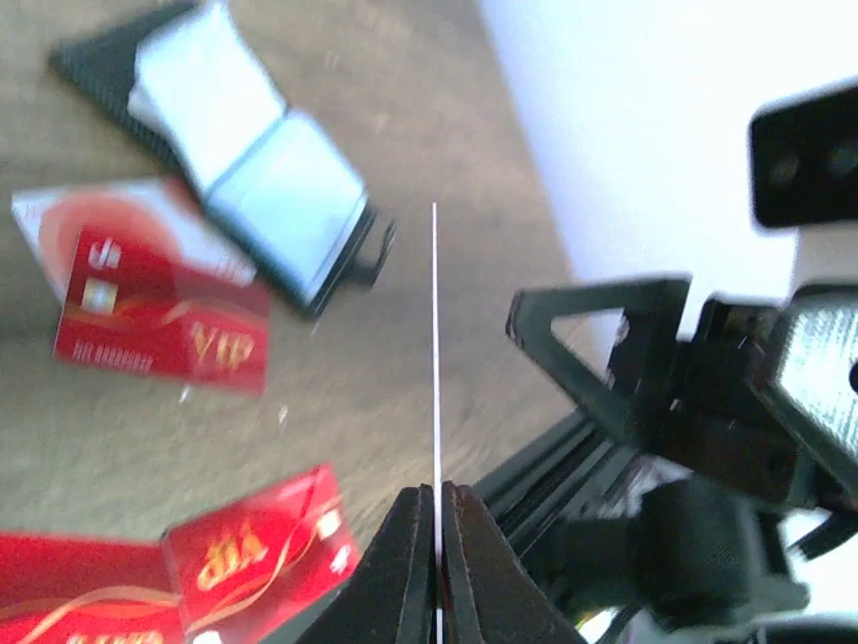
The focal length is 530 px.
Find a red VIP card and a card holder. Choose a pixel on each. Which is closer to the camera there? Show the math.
Red VIP card: at (141, 314), depth ≈ 20.8 cm
Card holder: at (282, 207), depth ≈ 26.8 cm
Comparison: 20.8 < 26.8
Closer to the camera: red VIP card
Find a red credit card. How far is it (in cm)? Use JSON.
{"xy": [70, 591], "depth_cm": 16.5}
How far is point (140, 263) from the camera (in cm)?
21.3
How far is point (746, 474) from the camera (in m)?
0.158
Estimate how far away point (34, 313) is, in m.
0.179
